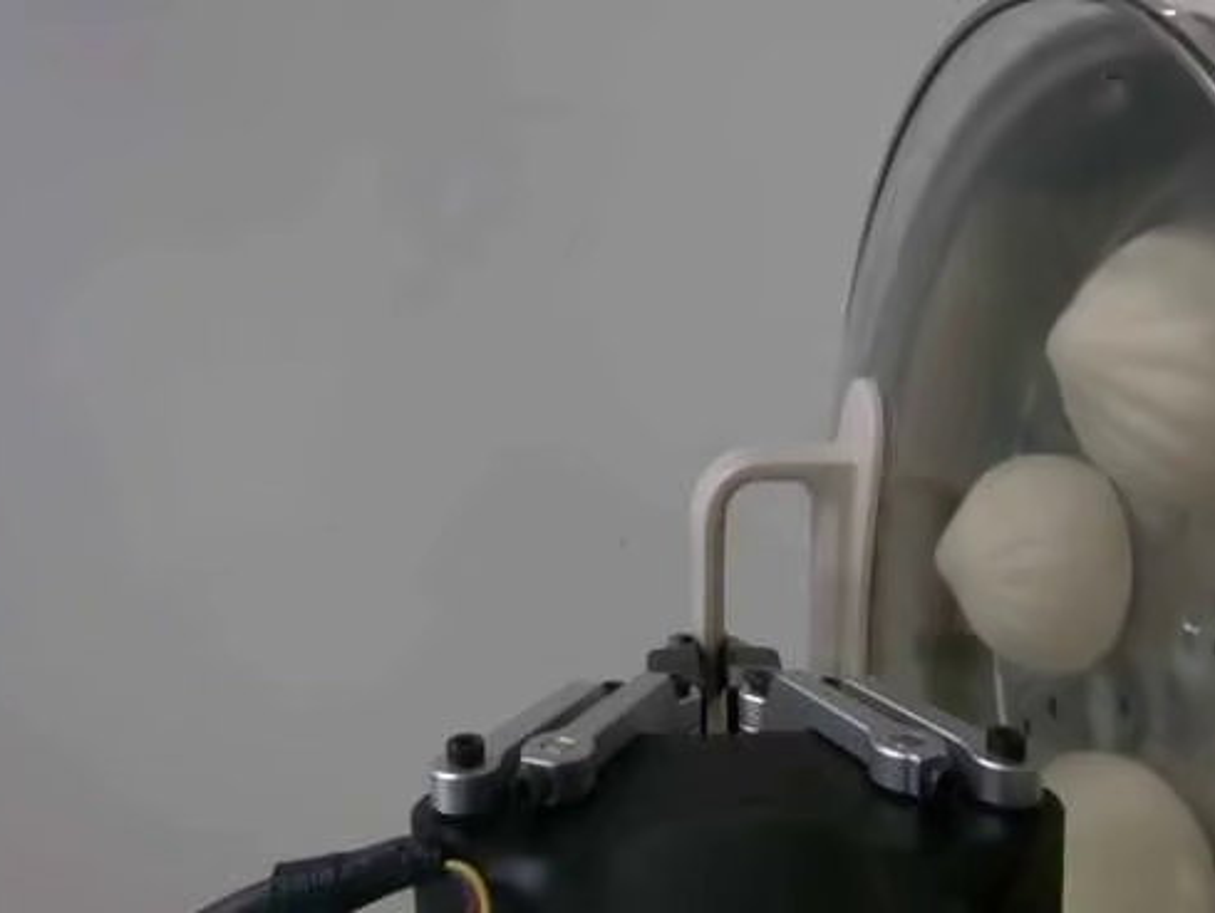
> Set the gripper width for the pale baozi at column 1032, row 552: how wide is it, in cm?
6 cm
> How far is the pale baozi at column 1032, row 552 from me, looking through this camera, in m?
0.27 m
